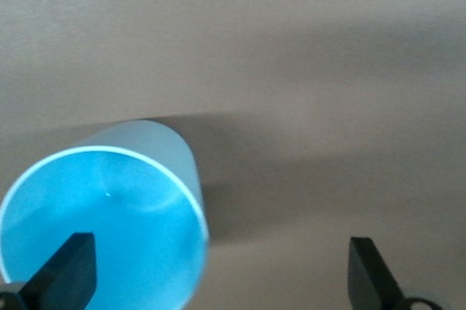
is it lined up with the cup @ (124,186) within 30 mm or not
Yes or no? No.
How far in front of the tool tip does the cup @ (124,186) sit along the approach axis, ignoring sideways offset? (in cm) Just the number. 7.5
